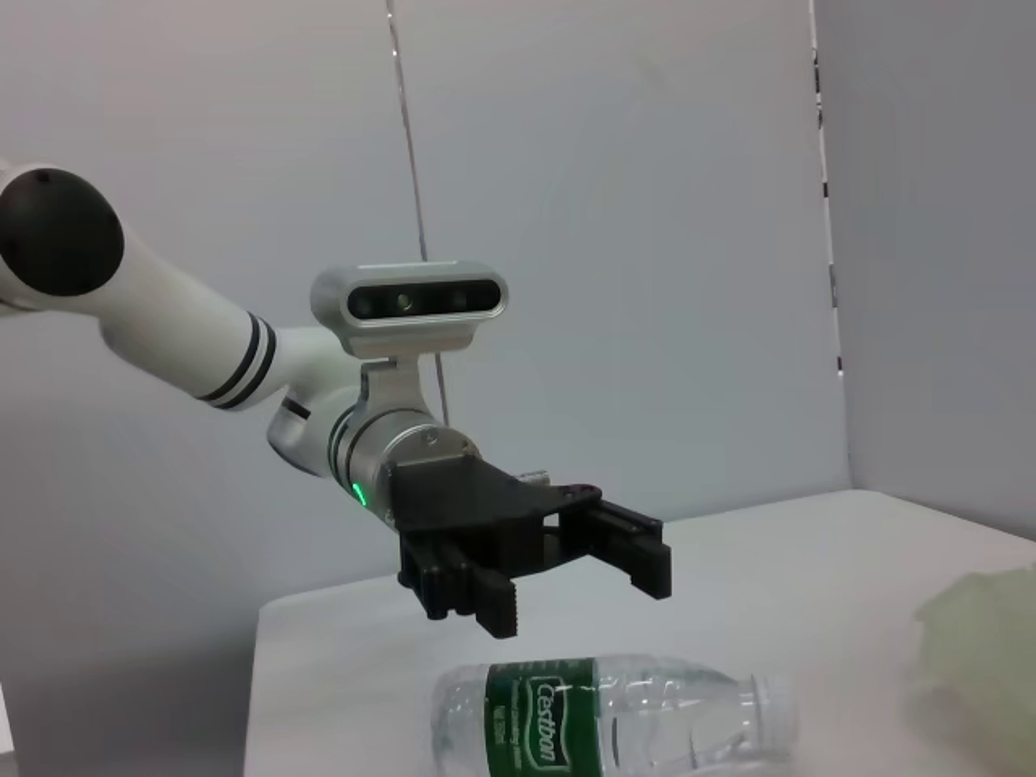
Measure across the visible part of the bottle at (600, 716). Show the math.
Actual size ~ 18.7 cm
Opposite edges: (433, 716), (795, 716)
Apparent size = 795 - 433 = 362 px
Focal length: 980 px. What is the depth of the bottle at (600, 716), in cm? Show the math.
Depth = focal length * actual size / apparent size = 980 * 18.7 / 362 = 50.6 cm
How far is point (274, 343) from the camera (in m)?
0.56
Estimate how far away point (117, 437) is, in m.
0.84
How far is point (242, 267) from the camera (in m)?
0.85
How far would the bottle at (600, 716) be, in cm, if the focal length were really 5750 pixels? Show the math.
Depth = focal length * actual size / apparent size = 5750 * 18.7 / 362 = 297.0 cm
